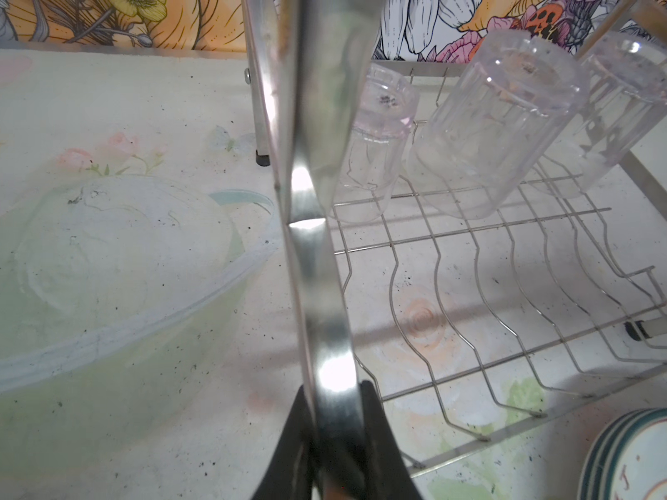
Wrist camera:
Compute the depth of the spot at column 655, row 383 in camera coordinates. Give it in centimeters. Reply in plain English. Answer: From the viewpoint of this photo, the spot at column 655, row 383 is 24.1 cm away.
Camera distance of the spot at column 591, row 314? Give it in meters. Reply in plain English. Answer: The spot at column 591, row 314 is at a depth of 0.260 m.
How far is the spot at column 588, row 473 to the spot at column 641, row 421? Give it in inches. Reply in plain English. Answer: distance from the spot at column 588, row 473 to the spot at column 641, row 421 is roughly 2.1 in
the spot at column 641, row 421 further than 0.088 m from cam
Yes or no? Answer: yes
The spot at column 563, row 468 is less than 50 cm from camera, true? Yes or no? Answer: yes
